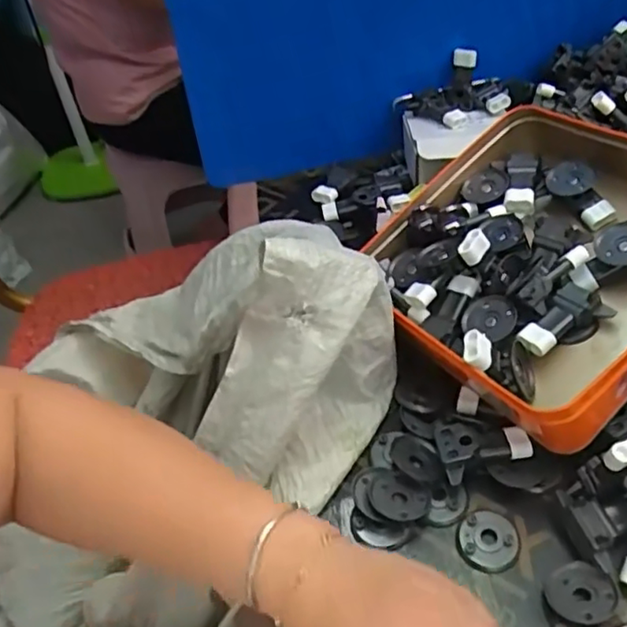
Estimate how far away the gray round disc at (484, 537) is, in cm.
41.7
